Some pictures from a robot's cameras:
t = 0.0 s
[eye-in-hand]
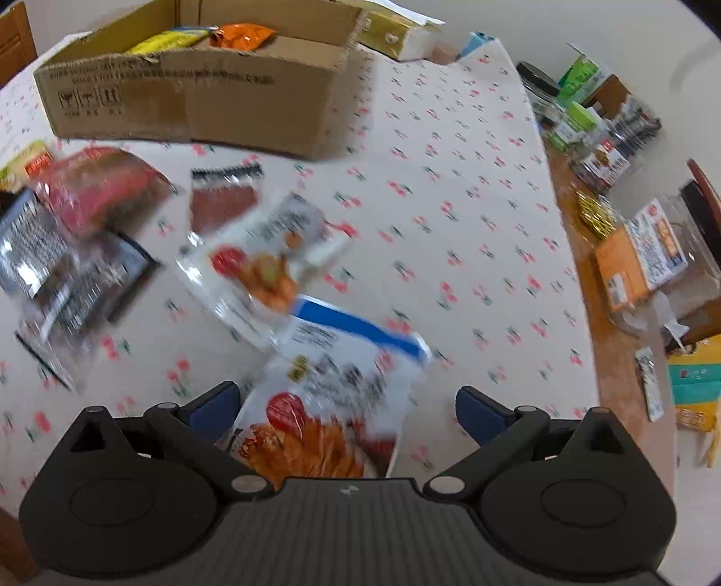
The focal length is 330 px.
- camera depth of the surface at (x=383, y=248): 20.9 centimeters
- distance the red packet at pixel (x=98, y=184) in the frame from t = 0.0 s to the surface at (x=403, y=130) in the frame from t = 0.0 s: 25.3 centimeters
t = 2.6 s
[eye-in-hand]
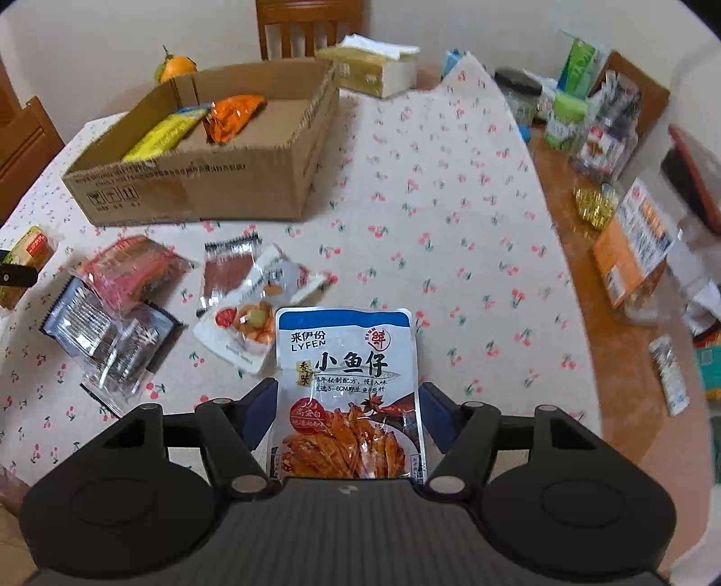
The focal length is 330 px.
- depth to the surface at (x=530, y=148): 36.9 centimeters
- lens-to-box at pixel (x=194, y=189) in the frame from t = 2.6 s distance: 24.9 centimeters
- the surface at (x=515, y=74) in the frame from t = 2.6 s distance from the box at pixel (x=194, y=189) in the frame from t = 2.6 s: 44.4 centimeters
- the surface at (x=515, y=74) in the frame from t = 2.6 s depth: 34.5 centimeters
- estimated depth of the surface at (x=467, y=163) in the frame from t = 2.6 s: 33.5 centimeters
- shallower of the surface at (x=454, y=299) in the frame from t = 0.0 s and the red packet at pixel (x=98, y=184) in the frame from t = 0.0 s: The red packet at pixel (x=98, y=184) in the frame from t = 0.0 s
